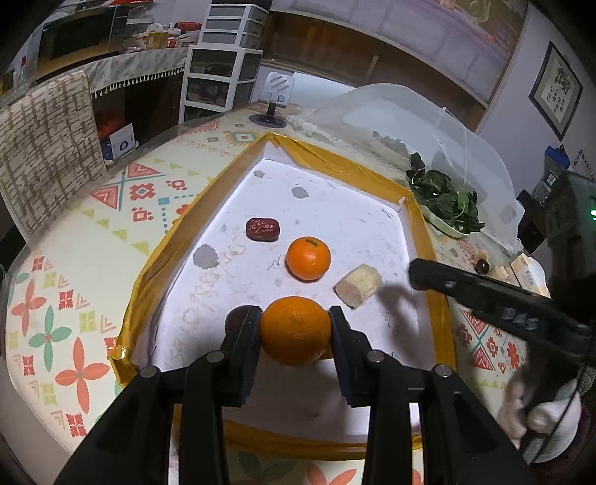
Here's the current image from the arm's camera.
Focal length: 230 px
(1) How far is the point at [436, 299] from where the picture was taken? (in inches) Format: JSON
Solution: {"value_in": 7.5}
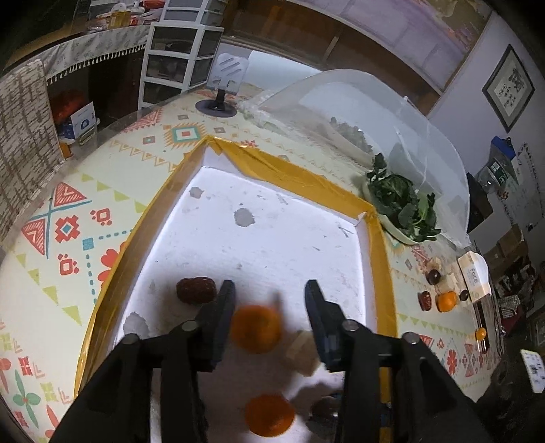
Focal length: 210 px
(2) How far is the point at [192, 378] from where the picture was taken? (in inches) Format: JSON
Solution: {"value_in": 1.9}
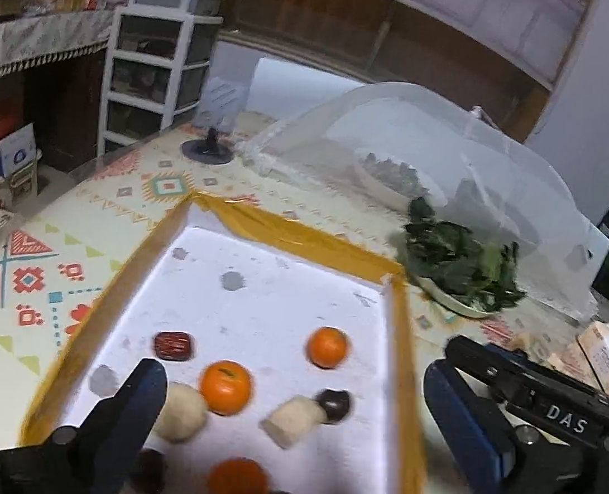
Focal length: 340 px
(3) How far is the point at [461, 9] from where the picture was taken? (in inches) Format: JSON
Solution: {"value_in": 41.1}
